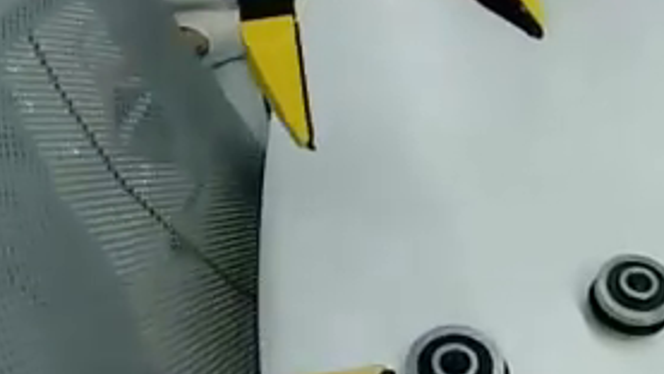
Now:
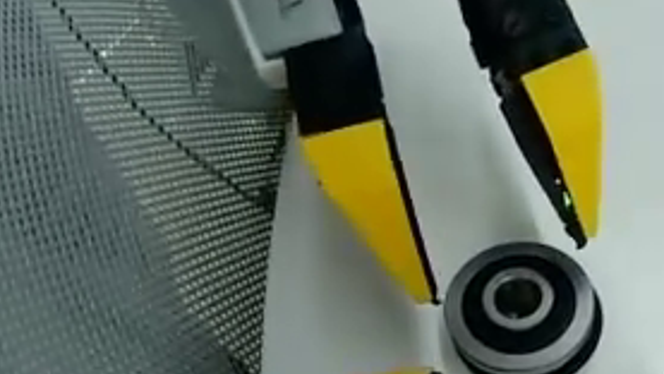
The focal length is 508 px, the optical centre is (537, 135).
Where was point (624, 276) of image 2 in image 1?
[523, 349]
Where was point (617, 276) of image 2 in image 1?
[518, 349]
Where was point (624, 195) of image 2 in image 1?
[523, 292]
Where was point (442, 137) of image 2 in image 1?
[387, 240]
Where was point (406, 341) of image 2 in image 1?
out of view
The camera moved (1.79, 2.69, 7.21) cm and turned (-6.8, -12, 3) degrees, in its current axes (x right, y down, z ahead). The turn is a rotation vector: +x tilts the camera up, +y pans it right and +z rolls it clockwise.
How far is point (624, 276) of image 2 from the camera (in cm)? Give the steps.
Same point in image 1: (523, 349)
Lens distortion: too large to triangulate
Depth ~ 15.5 cm
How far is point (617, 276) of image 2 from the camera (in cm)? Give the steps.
Same point in image 1: (518, 349)
Lens distortion: too large to triangulate
Depth ~ 15.5 cm
